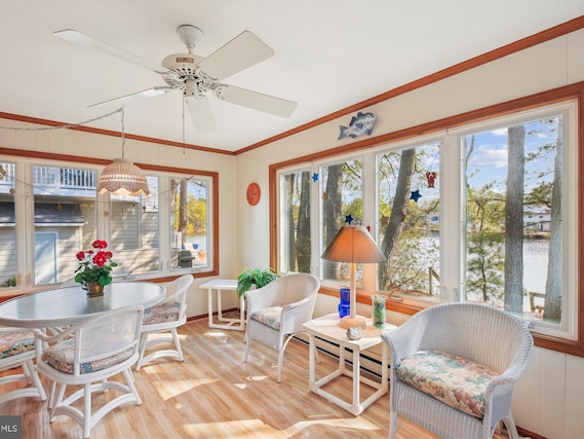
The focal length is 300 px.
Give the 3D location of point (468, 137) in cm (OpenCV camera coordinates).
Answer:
(131, -61, 226)

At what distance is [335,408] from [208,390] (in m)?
1.03

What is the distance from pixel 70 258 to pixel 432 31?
13.4 feet

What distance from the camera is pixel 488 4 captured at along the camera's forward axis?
1.60 meters

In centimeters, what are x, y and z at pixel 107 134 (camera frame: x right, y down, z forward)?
(-226, -104, 350)

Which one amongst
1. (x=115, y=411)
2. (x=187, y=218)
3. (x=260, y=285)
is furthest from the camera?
(x=187, y=218)

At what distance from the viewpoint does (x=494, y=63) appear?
206 cm

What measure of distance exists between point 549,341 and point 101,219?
4.29 metres

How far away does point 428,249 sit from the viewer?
2.47 meters

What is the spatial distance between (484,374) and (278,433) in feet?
4.32

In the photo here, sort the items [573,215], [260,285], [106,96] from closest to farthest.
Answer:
[573,215] → [106,96] → [260,285]

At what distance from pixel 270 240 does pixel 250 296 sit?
1.22 meters

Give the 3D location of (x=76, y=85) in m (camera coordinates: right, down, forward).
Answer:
(-1.75, -1.08, 2.33)

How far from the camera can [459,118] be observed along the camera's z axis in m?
2.22

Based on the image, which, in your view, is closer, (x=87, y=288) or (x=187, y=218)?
(x=87, y=288)

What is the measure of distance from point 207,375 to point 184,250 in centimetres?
201

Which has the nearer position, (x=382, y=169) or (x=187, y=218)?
(x=382, y=169)

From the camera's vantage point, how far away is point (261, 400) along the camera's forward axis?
2.30 metres

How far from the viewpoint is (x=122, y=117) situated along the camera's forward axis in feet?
9.92

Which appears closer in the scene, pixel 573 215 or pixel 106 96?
pixel 573 215

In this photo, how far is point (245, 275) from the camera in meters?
3.60

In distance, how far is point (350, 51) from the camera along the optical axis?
199 centimetres

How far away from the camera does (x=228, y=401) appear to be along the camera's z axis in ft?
7.48
